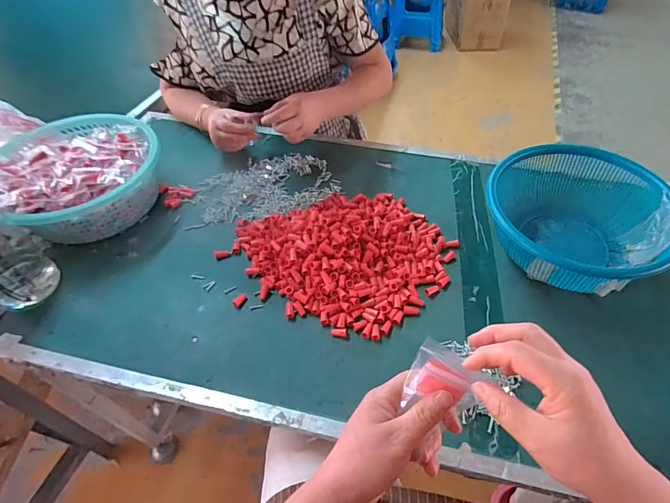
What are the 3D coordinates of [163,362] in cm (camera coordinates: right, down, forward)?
(-23.8, 15.6, 59.5)

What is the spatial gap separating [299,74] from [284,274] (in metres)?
0.486

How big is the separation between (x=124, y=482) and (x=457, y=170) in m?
1.231

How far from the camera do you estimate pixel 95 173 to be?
0.716 meters

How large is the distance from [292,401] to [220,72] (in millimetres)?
702

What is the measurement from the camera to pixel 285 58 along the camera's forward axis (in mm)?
852

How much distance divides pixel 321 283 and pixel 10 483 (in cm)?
119.9

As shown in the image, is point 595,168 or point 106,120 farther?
point 106,120

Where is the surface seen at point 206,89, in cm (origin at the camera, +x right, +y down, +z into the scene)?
(-28.9, -37.0, 95.8)

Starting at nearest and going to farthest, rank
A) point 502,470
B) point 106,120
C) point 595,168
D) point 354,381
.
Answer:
point 502,470, point 354,381, point 595,168, point 106,120

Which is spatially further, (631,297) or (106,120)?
(106,120)

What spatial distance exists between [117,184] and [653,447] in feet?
2.833

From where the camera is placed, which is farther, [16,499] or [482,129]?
[482,129]

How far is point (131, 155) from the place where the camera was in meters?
0.768

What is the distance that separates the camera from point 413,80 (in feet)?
8.801

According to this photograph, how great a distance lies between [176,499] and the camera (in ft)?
3.845

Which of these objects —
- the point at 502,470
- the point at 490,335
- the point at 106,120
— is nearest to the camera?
the point at 490,335

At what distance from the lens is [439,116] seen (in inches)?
91.70

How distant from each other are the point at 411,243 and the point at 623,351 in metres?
0.348

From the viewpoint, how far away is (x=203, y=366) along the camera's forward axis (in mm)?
586

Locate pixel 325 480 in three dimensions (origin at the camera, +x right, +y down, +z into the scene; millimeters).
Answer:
(-6, 173, 308)

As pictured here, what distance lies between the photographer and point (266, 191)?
0.794m

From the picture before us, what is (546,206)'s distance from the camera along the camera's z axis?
2.365 feet
